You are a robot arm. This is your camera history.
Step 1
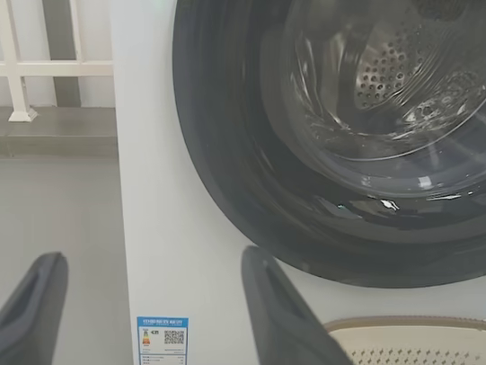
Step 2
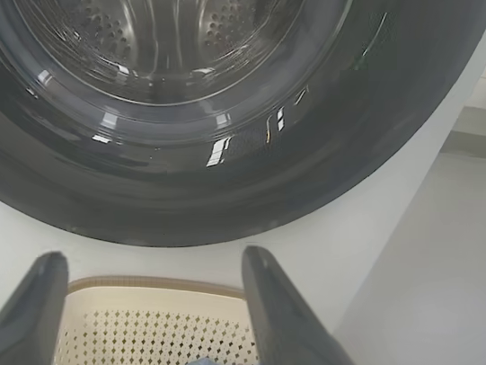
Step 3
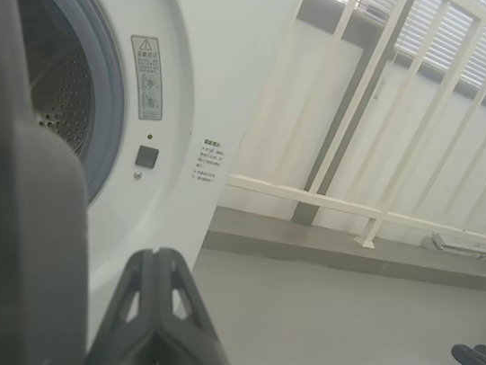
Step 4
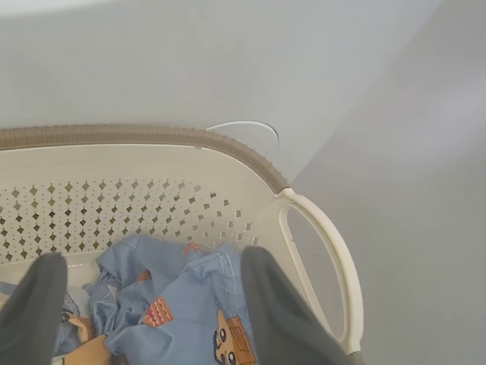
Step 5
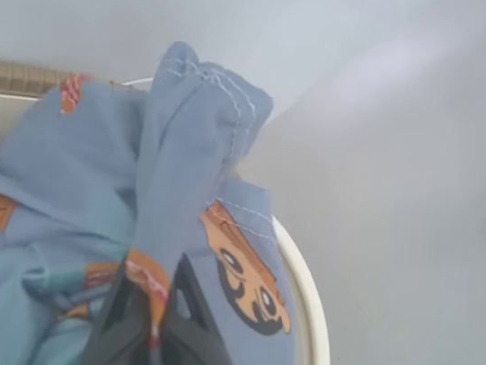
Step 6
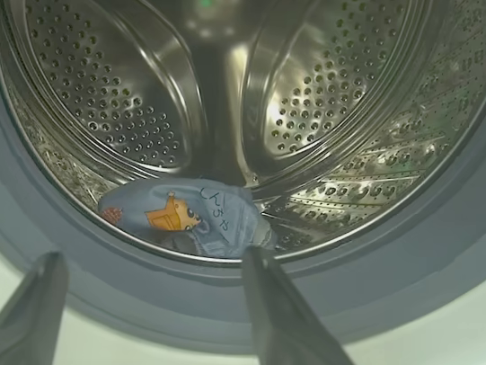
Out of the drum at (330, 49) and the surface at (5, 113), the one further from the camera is the drum at (330, 49).
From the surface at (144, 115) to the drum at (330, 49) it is 23.4 cm.
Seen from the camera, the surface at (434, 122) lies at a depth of 50.7 cm.
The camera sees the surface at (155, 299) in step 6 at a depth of 25.4 cm.
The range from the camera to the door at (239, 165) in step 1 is 43.3 cm.
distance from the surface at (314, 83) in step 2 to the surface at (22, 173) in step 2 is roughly 27.0 cm
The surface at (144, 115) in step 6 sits 55.3 cm from the camera.
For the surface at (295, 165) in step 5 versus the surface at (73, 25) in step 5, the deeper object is the surface at (295, 165) in step 5.
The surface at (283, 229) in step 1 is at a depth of 47.0 cm.
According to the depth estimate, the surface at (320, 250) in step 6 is 32.3 cm from the camera.
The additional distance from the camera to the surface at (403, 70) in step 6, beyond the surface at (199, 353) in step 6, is 29.6 cm.
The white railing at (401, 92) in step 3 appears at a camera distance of 182.6 cm.
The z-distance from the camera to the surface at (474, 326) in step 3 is 177.0 cm.
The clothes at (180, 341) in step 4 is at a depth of 27.2 cm.
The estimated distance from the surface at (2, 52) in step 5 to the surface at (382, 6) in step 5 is 18.7 cm.
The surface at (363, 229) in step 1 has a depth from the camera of 48.4 cm.
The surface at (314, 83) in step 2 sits 40.7 cm from the camera.
